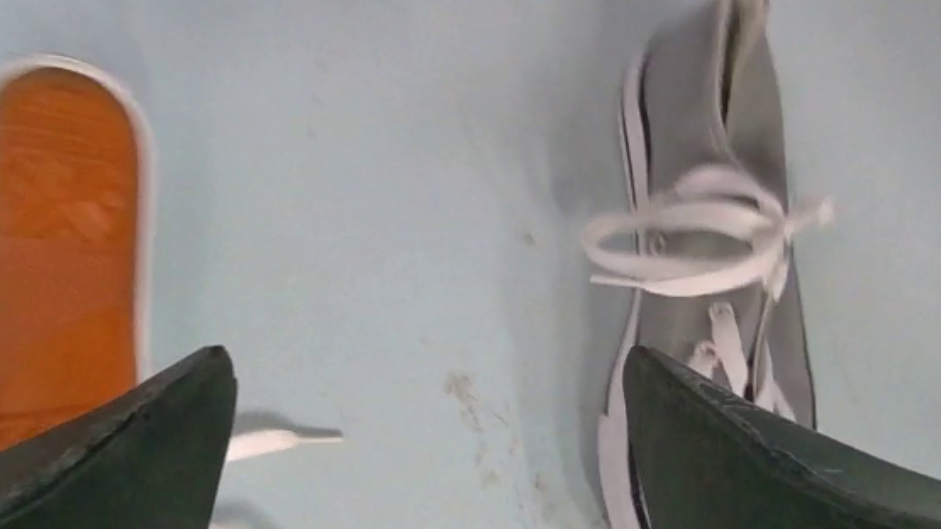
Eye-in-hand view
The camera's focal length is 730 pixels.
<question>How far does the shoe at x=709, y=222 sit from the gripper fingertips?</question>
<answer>Approximately 0.159 m.</answer>
